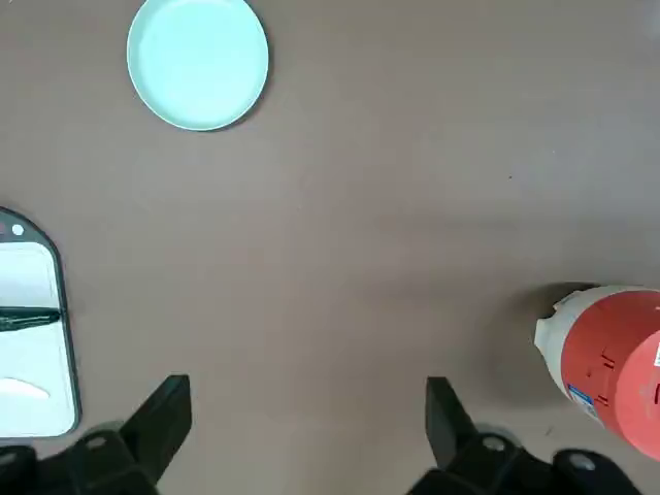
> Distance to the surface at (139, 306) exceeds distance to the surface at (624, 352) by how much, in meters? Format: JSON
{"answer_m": 0.178}
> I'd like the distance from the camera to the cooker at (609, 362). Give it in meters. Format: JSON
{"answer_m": 0.430}
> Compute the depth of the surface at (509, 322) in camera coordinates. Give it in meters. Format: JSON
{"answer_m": 0.596}
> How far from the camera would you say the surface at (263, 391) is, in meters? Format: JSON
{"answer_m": 0.615}
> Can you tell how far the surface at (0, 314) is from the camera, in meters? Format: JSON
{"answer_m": 0.581}
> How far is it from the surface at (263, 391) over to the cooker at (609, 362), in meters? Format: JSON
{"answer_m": 0.457}
